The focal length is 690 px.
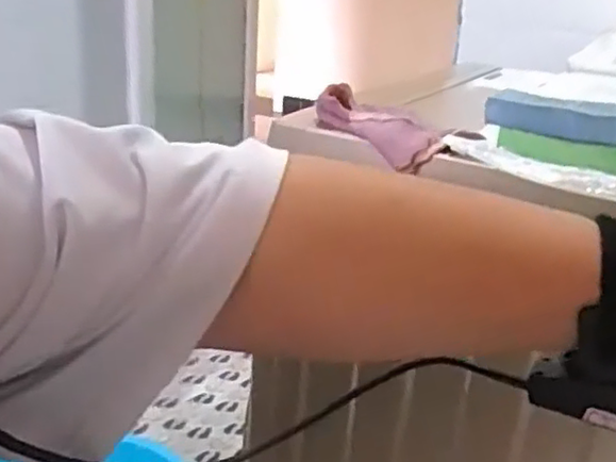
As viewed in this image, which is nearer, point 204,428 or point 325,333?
point 325,333

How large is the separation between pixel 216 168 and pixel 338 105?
0.273 m

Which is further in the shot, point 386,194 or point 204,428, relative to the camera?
point 204,428

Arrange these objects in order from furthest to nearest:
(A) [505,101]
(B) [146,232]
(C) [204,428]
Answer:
(C) [204,428], (A) [505,101], (B) [146,232]

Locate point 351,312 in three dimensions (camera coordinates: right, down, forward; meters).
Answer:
(0.021, 0.038, 0.328)

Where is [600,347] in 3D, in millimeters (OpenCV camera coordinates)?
(133, 53, 306)

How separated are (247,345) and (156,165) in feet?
0.318

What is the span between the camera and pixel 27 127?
30.8cm

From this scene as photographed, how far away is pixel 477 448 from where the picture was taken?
81.6cm

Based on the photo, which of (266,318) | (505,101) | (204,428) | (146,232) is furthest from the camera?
(204,428)

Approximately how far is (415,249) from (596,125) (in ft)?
0.813

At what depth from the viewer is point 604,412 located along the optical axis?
1.094ft

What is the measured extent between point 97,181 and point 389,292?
0.449 feet

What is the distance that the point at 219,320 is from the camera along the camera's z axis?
33.0 cm

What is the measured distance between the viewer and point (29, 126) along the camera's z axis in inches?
12.09

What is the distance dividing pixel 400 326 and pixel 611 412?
0.372ft

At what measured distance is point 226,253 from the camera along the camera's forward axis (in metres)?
0.307

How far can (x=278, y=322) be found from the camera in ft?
1.084

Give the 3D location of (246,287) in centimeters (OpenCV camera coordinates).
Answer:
(-2.7, 2.5, 31.9)

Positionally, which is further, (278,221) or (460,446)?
(460,446)

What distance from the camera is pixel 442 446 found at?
85.0cm

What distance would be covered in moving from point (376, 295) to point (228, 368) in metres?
1.404

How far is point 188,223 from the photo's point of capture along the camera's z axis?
30.4 centimetres
